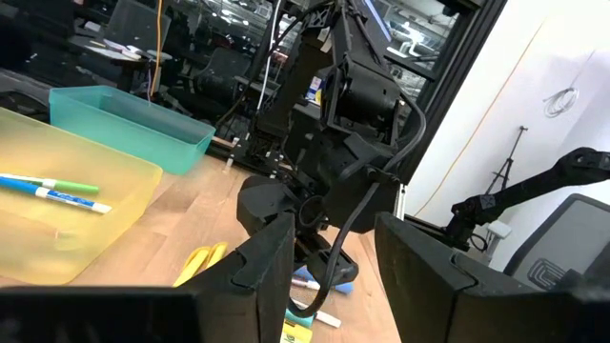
How far is the blue marker @ (x=15, y=185) displaced sideways from the gripper fingers?
0.34 m left
need to line the fingers up with the green marker @ (x=64, y=186), which way, left or right?
Left
